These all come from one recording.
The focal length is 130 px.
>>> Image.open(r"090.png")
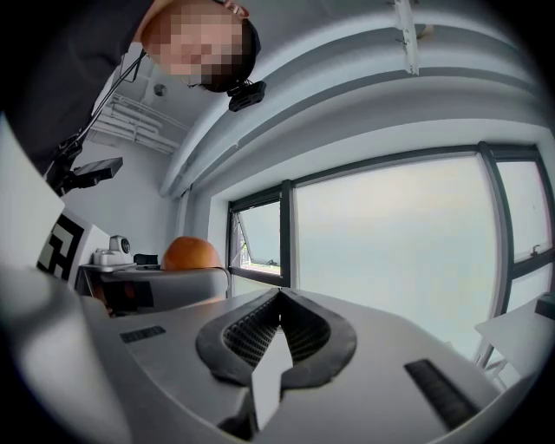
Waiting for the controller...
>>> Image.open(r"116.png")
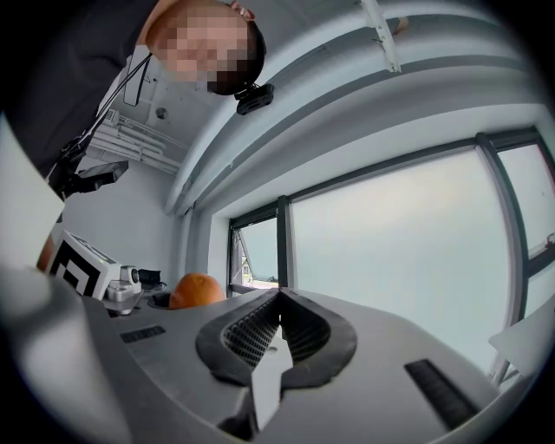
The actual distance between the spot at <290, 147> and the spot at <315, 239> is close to 68.9 centimetres.
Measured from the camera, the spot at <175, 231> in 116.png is 191.2 centimetres away.
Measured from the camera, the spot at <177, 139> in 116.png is 171.6 centimetres away.
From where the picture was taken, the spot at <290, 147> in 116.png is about 83.0 centimetres away.
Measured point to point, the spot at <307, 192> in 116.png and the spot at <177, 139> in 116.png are 244.3 centimetres apart.
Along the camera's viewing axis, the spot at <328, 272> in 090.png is 91.5 centimetres out.
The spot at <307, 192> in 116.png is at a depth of 102.7 centimetres.
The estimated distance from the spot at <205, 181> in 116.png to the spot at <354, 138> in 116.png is 123.2 centimetres.
